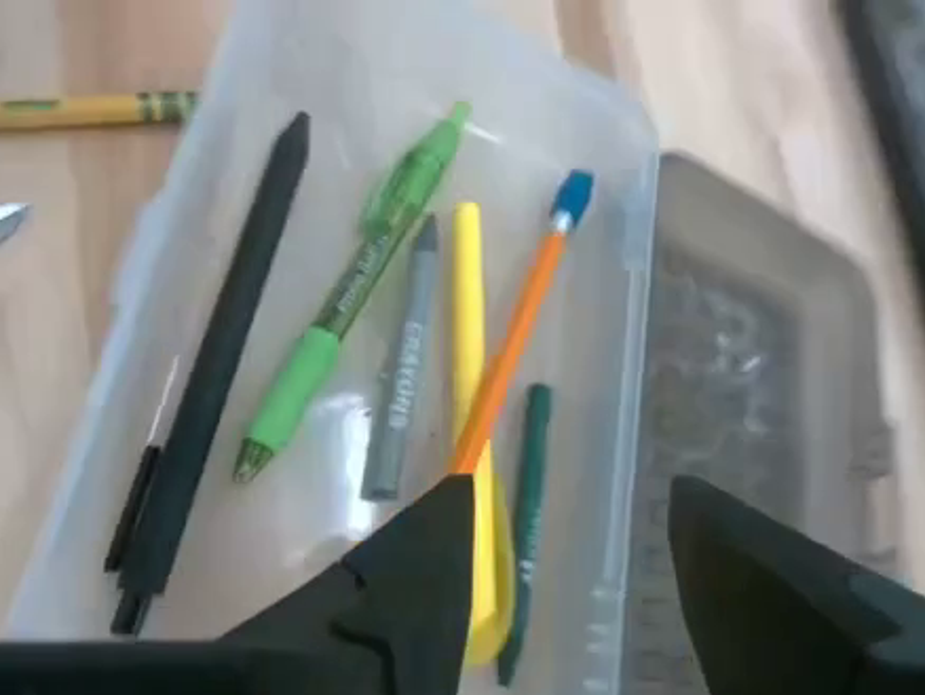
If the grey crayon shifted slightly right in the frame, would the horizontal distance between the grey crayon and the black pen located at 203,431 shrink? no
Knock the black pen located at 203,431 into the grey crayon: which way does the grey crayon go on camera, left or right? right
